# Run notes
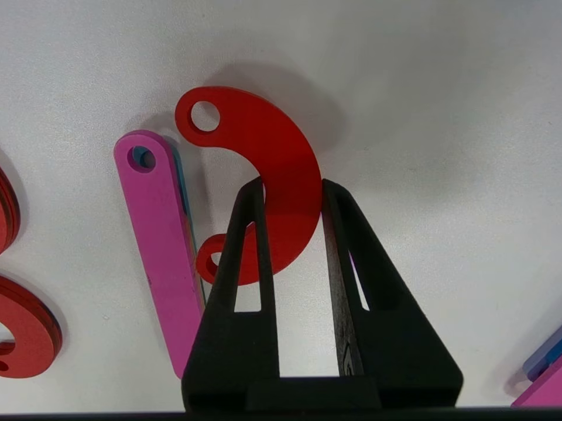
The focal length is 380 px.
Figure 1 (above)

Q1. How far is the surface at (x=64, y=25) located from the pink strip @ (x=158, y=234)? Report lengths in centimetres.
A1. The surface at (x=64, y=25) and the pink strip @ (x=158, y=234) are 7.6 cm apart.

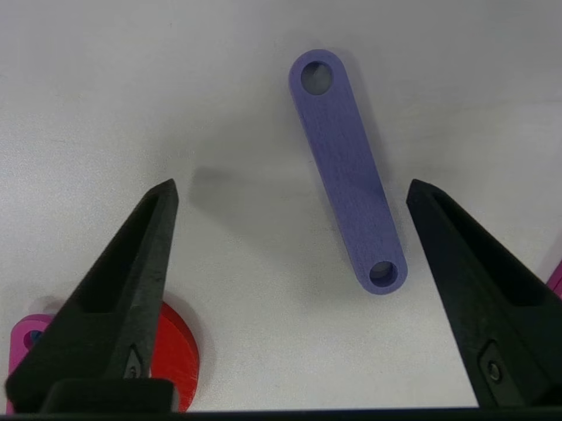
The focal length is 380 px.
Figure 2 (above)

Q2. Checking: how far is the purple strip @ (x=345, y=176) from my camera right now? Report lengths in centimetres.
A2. In camera coordinates, the purple strip @ (x=345, y=176) has a depth of 12.7 cm.

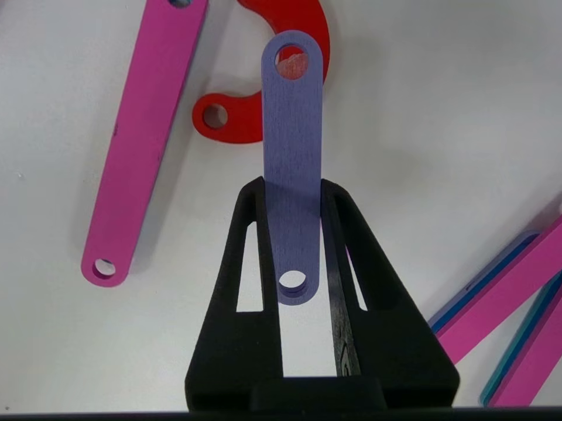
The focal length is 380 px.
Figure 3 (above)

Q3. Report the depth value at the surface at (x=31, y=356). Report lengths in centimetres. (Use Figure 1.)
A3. The camera sees the surface at (x=31, y=356) at a depth of 19.1 cm.

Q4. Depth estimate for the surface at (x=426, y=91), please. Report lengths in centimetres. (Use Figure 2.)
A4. The surface at (x=426, y=91) lies at roughly 12.8 cm from the camera.

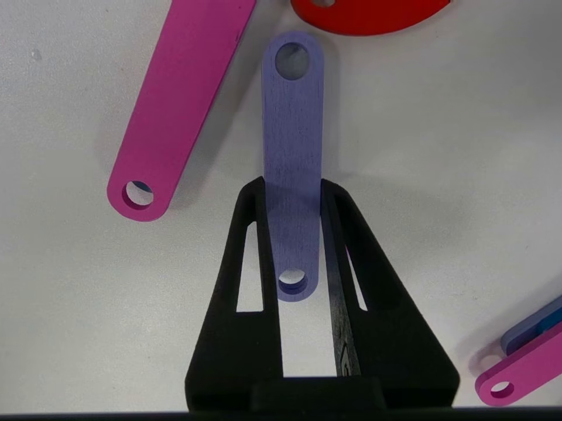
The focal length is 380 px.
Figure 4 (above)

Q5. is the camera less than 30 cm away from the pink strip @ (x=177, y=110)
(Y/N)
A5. Y

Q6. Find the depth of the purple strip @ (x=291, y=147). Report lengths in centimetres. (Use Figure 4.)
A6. The range from the camera to the purple strip @ (x=291, y=147) is 11.1 cm.

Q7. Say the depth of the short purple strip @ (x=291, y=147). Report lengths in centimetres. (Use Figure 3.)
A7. The distance from the camera to the short purple strip @ (x=291, y=147) is 11.8 cm.

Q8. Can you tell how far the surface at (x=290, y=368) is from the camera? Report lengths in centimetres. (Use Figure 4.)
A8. From the look of it, the surface at (x=290, y=368) is 16.2 cm from the camera.

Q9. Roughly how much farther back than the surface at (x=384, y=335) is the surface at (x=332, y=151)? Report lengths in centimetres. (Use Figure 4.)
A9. The camera's distance to the surface at (x=332, y=151) is greater than its distance to the surface at (x=384, y=335) by 5.1 cm.

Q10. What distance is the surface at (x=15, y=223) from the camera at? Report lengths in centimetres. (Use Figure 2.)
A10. The z-distance from the camera to the surface at (x=15, y=223) is 13.1 cm.

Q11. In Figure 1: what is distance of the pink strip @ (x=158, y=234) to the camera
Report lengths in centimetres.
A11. The distance between the lens and the pink strip @ (x=158, y=234) is 14.3 cm.

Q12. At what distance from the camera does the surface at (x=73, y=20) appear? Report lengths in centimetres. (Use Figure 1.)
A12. The picture puts the surface at (x=73, y=20) at a depth of 11.5 cm.

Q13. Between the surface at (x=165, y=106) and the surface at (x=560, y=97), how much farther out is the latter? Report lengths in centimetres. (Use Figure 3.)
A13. The depth gap between the surface at (x=165, y=106) and the farther surface at (x=560, y=97) is 2.4 cm.

